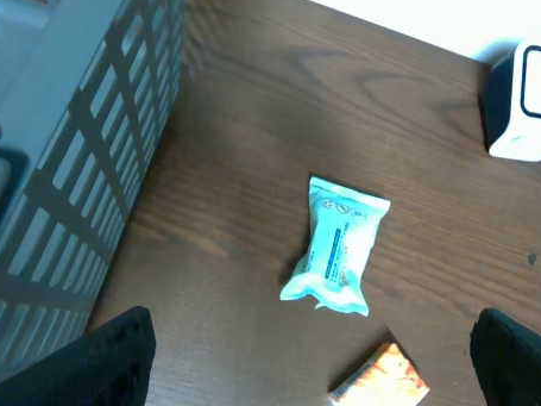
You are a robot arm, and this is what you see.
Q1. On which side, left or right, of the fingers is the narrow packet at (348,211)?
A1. Should be right.

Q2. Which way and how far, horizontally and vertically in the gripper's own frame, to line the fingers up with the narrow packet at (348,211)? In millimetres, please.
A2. It's 38 millimetres right and 115 millimetres down in the gripper's frame.

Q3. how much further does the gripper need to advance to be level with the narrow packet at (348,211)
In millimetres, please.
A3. Looks like 269 millimetres.

